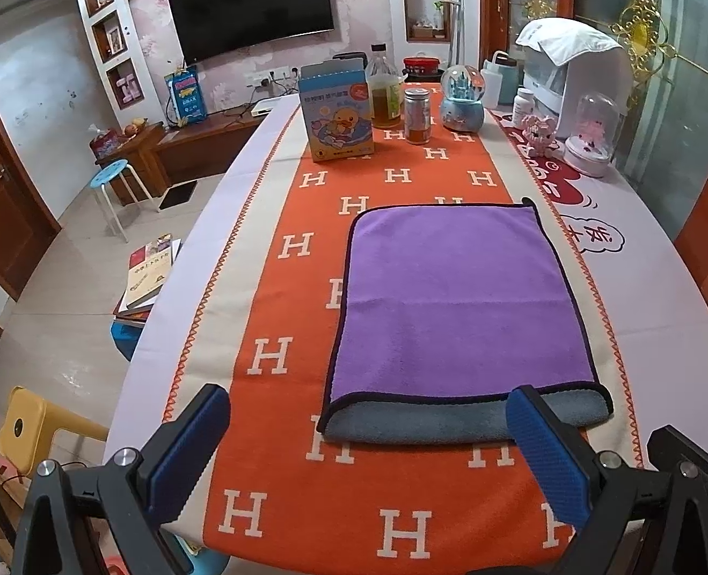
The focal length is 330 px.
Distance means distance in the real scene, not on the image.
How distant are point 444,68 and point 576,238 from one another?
1888 mm

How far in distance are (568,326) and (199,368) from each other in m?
0.44

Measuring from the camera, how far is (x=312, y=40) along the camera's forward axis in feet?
5.85

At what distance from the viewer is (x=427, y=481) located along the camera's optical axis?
0.26 meters

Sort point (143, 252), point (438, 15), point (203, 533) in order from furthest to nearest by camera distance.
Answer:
1. point (438, 15)
2. point (143, 252)
3. point (203, 533)

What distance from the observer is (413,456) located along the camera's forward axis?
0.27m

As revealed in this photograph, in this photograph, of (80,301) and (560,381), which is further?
(80,301)

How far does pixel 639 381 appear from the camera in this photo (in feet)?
0.88

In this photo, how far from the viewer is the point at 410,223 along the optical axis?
46.5cm

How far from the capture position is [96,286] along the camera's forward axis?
1653 mm

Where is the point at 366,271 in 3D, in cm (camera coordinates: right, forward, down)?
(1.6, 41.5, -2.1)

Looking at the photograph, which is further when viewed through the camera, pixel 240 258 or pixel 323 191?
pixel 323 191

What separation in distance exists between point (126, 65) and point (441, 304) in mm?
2927

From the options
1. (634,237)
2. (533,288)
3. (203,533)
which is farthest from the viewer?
(634,237)

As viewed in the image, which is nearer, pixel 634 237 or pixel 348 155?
pixel 634 237

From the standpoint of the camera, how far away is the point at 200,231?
530 mm

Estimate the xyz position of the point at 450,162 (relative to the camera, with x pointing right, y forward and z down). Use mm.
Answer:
(182, 577, -239)

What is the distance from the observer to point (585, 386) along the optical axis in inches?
10.44

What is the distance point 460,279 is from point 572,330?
0.507 ft

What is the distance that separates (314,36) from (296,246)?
2.11m

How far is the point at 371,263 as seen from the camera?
421 mm

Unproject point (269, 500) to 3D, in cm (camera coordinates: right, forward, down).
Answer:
(-8.1, 25.6, 19.9)

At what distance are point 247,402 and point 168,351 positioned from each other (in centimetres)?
14.5
